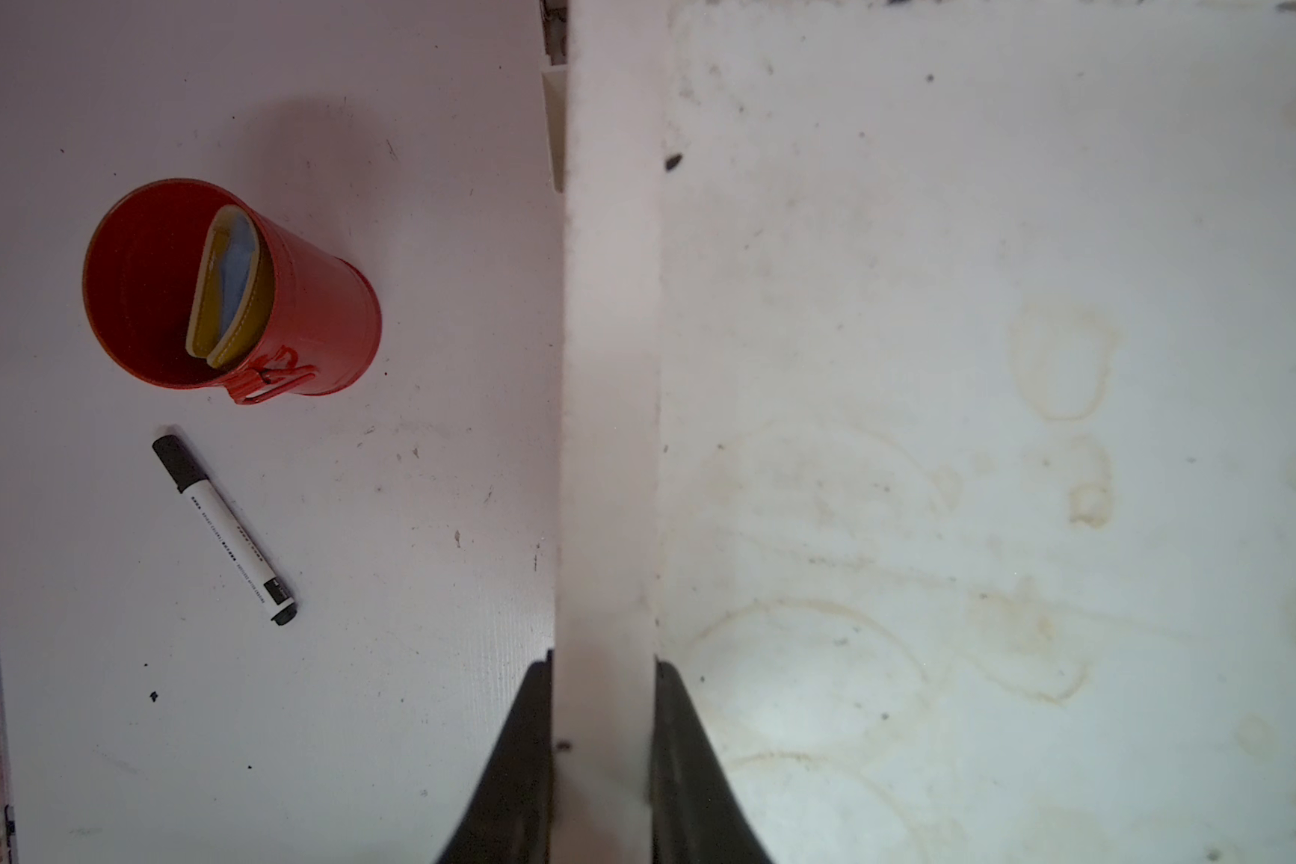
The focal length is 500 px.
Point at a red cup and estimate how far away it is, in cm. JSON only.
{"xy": [316, 348], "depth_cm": 28.1}
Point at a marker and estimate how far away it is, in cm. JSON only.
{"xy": [191, 482], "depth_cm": 34.5}
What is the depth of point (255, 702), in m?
0.35
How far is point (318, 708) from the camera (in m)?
0.35
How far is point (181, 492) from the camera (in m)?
0.34
